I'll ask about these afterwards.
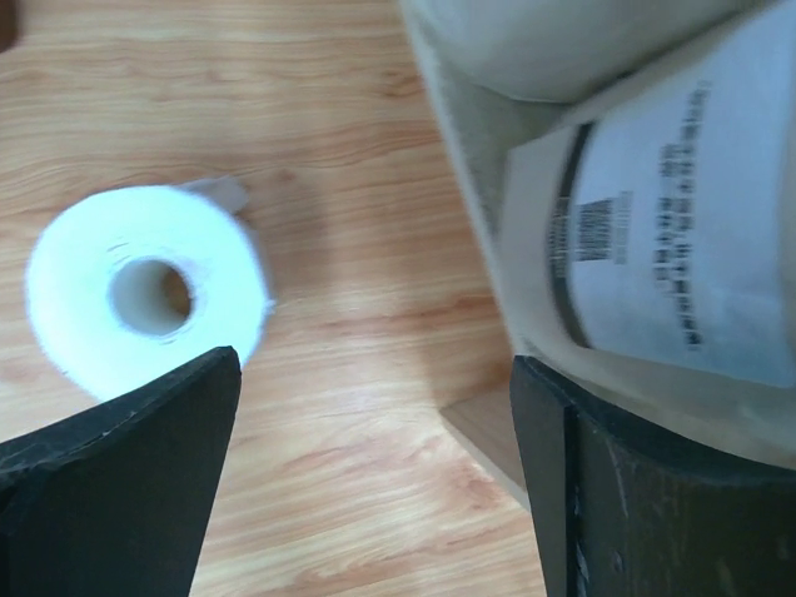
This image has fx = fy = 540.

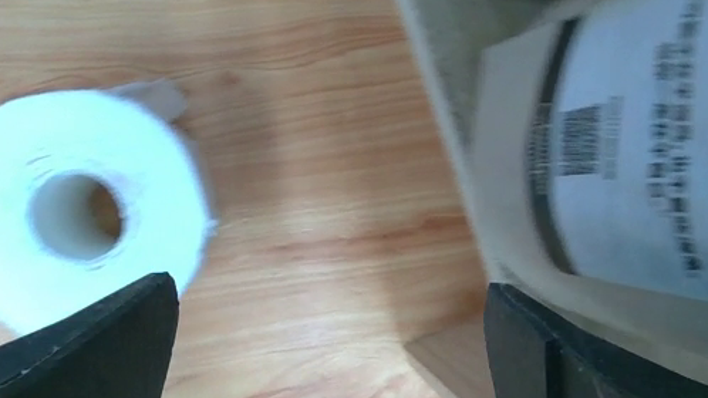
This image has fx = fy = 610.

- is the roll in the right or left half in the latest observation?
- left
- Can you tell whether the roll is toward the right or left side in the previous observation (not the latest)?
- left
